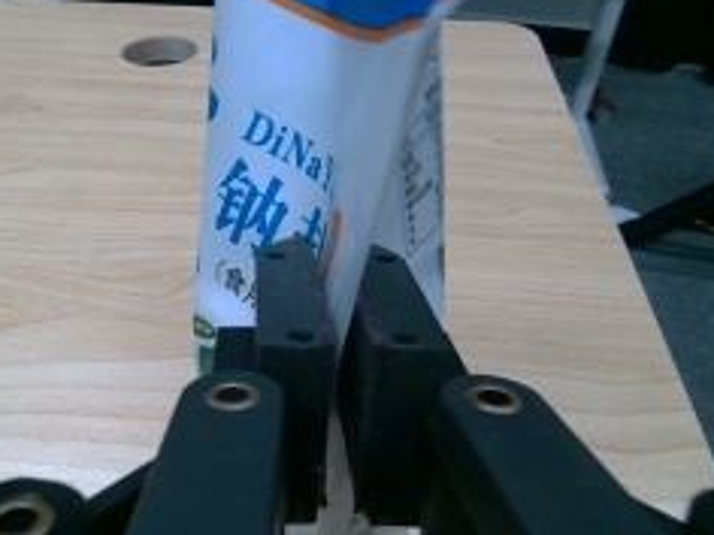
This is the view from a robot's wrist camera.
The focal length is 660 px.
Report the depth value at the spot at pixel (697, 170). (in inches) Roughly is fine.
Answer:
62 inches.
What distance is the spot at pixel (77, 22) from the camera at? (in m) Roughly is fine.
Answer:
That's 0.45 metres.
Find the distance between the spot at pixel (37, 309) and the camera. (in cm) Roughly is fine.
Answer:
Roughly 23 centimetres from the viewpoint.
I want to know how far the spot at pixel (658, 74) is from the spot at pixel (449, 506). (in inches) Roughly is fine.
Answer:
Close to 84 inches.
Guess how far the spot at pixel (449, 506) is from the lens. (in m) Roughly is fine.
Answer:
That's 0.07 metres.
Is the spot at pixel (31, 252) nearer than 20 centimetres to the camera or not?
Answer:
no
